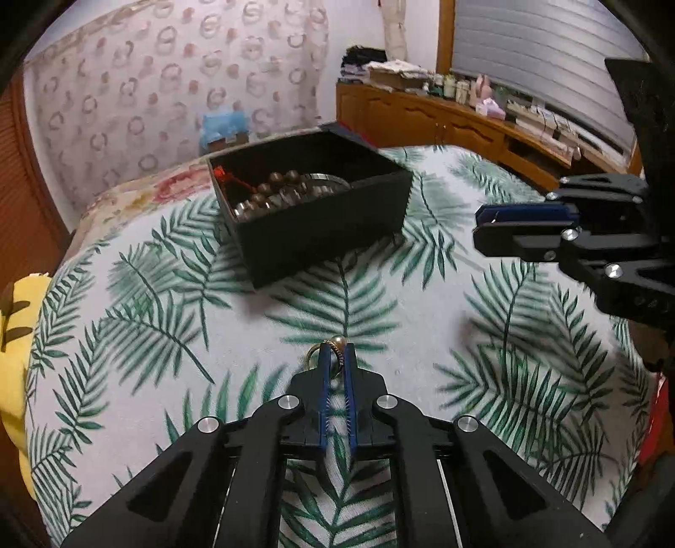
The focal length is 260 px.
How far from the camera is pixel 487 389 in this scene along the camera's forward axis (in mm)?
123

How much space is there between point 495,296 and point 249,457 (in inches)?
7.18

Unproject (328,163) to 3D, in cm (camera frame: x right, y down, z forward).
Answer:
(-1.0, -13.0, 25.1)

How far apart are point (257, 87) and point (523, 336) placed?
84.22 inches

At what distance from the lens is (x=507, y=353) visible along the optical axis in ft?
0.45

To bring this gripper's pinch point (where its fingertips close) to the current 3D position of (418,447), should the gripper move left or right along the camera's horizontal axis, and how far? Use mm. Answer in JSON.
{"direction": "right", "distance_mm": 22}

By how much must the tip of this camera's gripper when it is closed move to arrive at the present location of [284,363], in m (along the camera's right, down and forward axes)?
(-0.029, 0.007, 0.004)

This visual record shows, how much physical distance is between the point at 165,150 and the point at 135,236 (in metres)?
1.85

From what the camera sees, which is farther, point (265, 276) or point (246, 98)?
point (246, 98)

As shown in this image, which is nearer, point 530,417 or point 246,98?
point 530,417

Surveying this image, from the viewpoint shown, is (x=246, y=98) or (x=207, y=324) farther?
(x=246, y=98)

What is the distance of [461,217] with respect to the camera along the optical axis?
23.0 centimetres

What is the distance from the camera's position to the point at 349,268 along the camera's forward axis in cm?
18.2

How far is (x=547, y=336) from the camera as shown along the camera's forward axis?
0.14 meters

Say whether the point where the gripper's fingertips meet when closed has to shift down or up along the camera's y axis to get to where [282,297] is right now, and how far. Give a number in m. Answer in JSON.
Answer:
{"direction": "up", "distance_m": 0.028}

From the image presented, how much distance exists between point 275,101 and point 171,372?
6.943ft

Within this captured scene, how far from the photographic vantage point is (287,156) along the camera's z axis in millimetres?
230

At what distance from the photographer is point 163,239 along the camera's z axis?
205mm

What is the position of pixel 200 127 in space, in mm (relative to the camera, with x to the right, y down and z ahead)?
(-1012, -1181, 1447)

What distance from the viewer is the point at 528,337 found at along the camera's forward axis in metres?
0.14

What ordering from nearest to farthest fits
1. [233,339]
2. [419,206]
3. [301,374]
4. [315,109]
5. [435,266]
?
[301,374] → [233,339] → [435,266] → [419,206] → [315,109]

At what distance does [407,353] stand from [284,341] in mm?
70

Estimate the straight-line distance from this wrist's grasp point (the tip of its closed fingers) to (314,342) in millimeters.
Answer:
19

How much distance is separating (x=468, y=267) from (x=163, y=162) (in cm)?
208.7

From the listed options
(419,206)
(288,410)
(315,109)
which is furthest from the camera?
(315,109)

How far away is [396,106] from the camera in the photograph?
4.464 feet

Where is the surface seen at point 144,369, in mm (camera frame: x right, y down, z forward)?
(-122, 52, 124)
